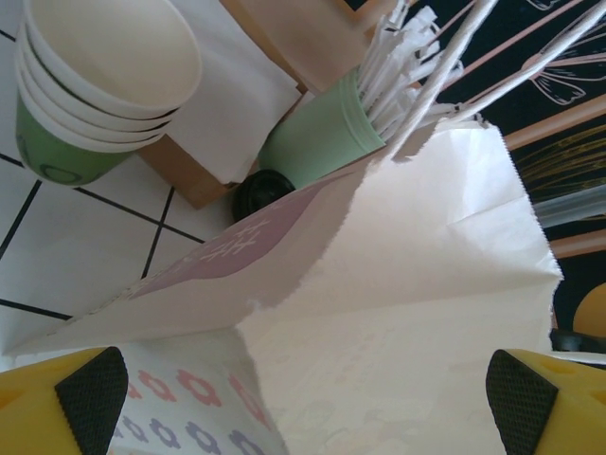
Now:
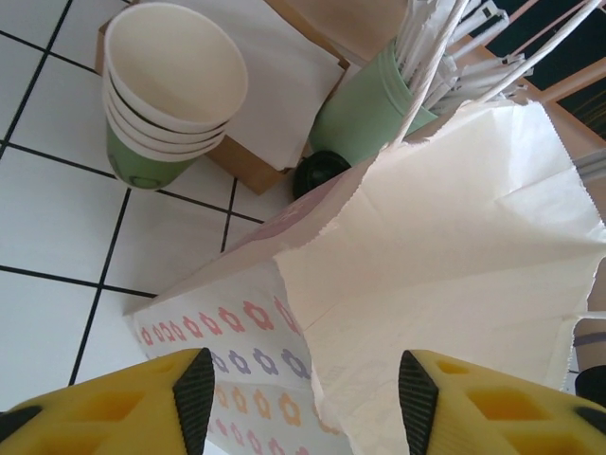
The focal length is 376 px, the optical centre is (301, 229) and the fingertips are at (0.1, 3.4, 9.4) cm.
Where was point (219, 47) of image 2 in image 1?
[170, 29]
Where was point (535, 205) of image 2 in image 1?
[487, 232]
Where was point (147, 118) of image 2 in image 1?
[70, 88]
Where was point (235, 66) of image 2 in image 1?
[189, 53]
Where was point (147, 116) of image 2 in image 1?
[70, 86]
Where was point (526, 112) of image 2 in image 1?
[484, 136]
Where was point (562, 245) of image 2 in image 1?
[512, 274]
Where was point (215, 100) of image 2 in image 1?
[161, 87]
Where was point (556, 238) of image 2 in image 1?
[506, 267]
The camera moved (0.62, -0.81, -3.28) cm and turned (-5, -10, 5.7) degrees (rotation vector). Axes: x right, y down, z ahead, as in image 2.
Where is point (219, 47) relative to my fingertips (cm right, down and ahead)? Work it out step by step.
Same point in image 1: (170, 29)
Lens distortion: small
Without the rotation = (170, 29) rotated by (5, 10, -5.7) degrees = (215, 7)
Disparity in y = 7 - 47 = -40 px
Pixels from centre = 7 - 229 = -222 px
Depth = (focal length * move down - pixels from centre * move ahead) / disparity = (376 * (-0.81) - (-222) * (-3.28)) / (-40) = (-304.56 - 728.16) / (-40) = -1032.72 / (-40) = 25.8 cm
Right of the camera = (x - centre x) * depth / focal length = (219 - 301) * 25.8 / 376 = -5.6 cm
Down from the camera = (y - centre y) * depth / focal length = (47 - 229) * 25.8 / 376 = -12.5 cm
Offset = (right, down, depth) - fingertips = (-5.6, -12.5, 25.8) - (0.1, 3.4, 9.4) = (-5.7, -15.9, 16.4) cm
Would the fingertips close on that exact spot? no
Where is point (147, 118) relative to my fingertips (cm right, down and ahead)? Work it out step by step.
Same point in image 1: (70, 88)
Lens distortion: small
Without the rotation = (70, 88) rotated by (5, 10, -5.7) degrees = (133, 83)
Disparity in y = 83 - 118 = -35 px
Pixels from centre = 83 - 229 = -146 px
Depth = (focal length * move down - pixels from centre * move ahead) / disparity = (376 * (-0.81) - (-146) * (-3.28)) / (-35) = (-304.56 - 478.88) / (-35) = -783.44 / (-35) = 22.4 cm
Right of the camera ~ -9.3 cm
Down from the camera ~ -6.7 cm
Offset = (right, down, depth) - fingertips = (-9.3, -6.7, 22.4) - (0.1, 3.4, 9.4) = (-9.4, -10.1, 13.0) cm
Would the fingertips close on that exact spot? no
